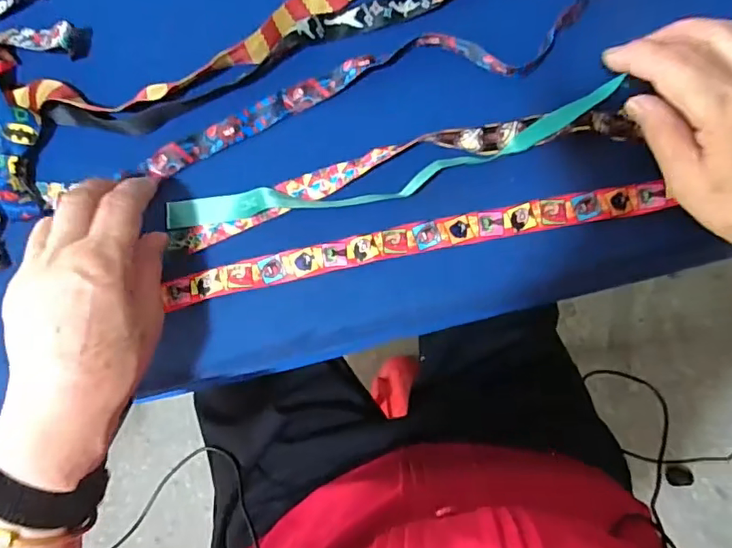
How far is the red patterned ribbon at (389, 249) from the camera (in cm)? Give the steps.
Opposite edges: (166, 291), (664, 190)
True size ≈ 34.3 cm
Size in the image = √((664 − 166)² + (291 − 190)²) = 508 px
Focal length ≈ 540 px
Depth = focal length × true size / size in the image = 540 × 34.3 / 508 = 36.5 cm
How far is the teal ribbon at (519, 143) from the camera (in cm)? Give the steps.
Opposite edges: (166, 227), (604, 100)
True size ≈ 31.0 cm
Size in the image = √((604 − 166)² + (227 − 100)²) = 456 px
Depth = focal length × true size / size in the image = 540 × 31.0 / 456 = 36.7 cm
